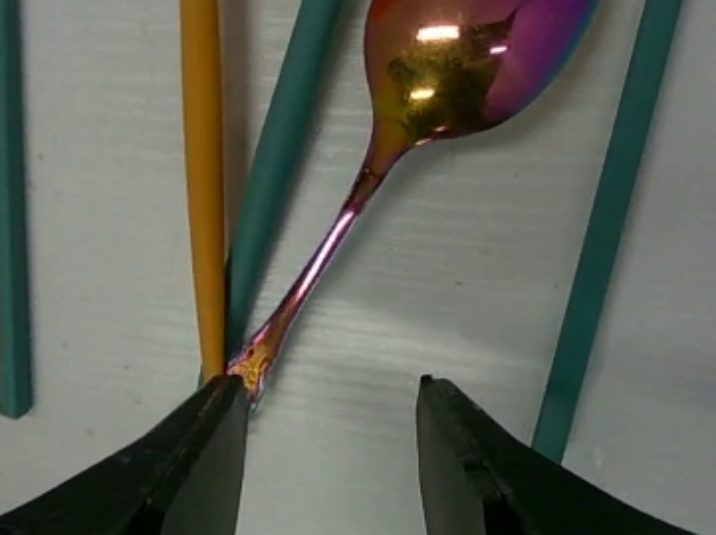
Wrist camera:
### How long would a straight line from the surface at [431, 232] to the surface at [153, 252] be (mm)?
66mm

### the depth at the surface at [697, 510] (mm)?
161mm

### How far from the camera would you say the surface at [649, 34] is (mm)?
135mm

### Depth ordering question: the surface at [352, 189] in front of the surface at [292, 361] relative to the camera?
yes

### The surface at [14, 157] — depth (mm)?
183mm

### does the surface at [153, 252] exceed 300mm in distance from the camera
no

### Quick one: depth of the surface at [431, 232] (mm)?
160mm

